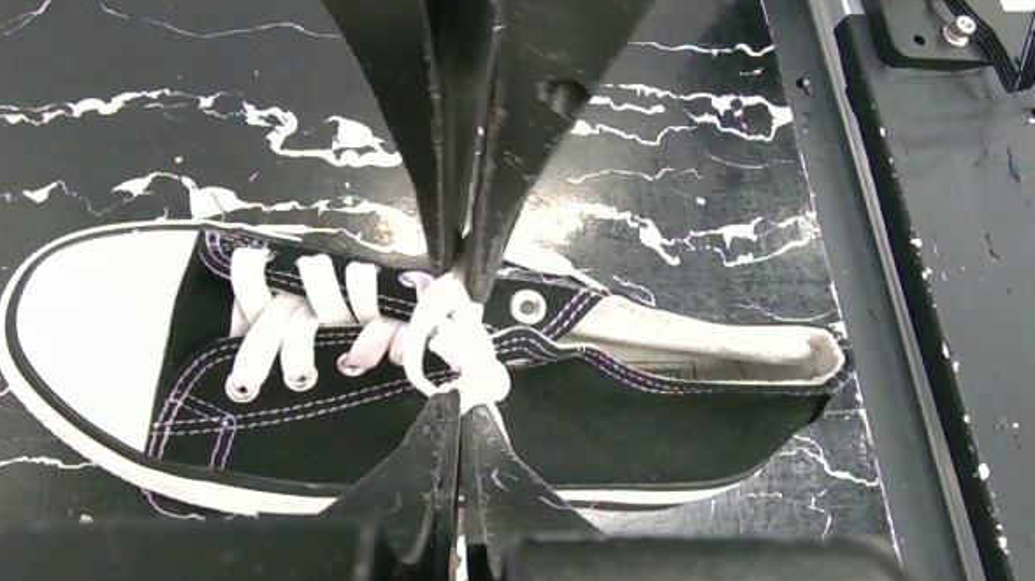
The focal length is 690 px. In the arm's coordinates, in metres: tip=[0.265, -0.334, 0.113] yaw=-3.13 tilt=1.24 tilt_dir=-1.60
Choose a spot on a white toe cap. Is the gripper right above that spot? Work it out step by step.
White toe cap: pixel (92, 306)
Where the gripper would land: (436, 484)
Offset right in the image ≈ -0.106 m
Offset up in the image ≈ 0.041 m
Image right, in the arm's axes = (cos(yaw), sin(yaw)) = (cos(-3.13), sin(-3.13)) = (-1.000, -0.012)
Image up, in the arm's axes = (-sin(yaw), cos(yaw)) = (0.012, -1.000)
Move = offset right × image right + offset up × image up = -0.106 × (-1.000, -0.012) + 0.041 × (0.012, -1.000) = (0.106, -0.040) m
Target = tip + move = (0.265, -0.334) + (0.106, -0.040) = (0.371, -0.374) m
Length of the move = √(0.106² + (-0.040)²) = 0.113 m
Lined up (within 0.02 m)? 0.113 ≥ 0.02, so no
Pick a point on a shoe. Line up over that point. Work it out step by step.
Shoe: pixel (143, 332)
Where the gripper would land: (436, 484)
Offset right in the image ≈ -0.090 m
Offset up in the image ≈ 0.033 m
Image right, in the arm's axes = (cos(yaw), sin(yaw)) = (cos(-3.13), sin(-3.13)) = (-1.000, -0.012)
Image up, in the arm's axes = (-sin(yaw), cos(yaw)) = (0.012, -1.000)
Move = offset right × image right + offset up × image up = -0.090 × (-1.000, -0.012) + 0.033 × (0.012, -1.000) = (0.090, -0.032) m
Target = tip + move = (0.265, -0.334) + (0.090, -0.032) = (0.355, -0.366) m
Length of the move = √(0.090² + (-0.032)²) = 0.096 m
Lined up to begin with (within 0.02 m)? 0.096 ≥ 0.02, so no
